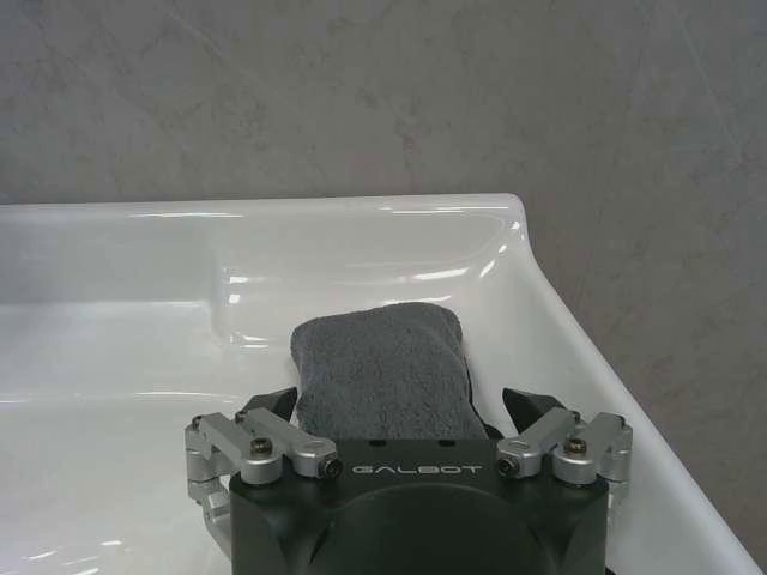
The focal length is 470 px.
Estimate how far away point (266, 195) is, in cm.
34.3
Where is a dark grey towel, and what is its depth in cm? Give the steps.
Location: (385, 376)
Edges: (301, 376), (466, 369)
Size in the image = √((466 - 301)² + (376 - 369)²) = 165 px
Real size ≈ 8.0 cm
Distance from the camera = focal length · real size / size in the image = 470 · 8.0 / 165 = 22.8 cm
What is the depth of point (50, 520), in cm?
28.0
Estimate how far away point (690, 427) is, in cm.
51.6
